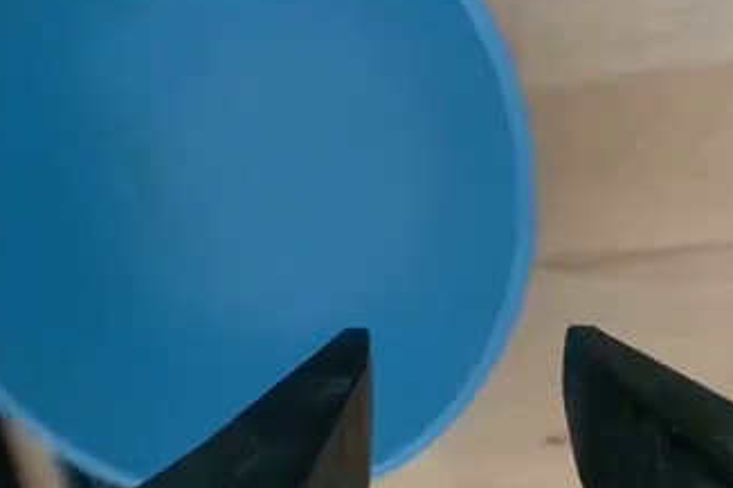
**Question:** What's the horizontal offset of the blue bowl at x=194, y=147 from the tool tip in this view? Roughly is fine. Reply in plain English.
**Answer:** Around 3in left.

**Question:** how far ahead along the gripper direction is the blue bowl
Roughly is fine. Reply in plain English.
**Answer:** Approx. 4in.

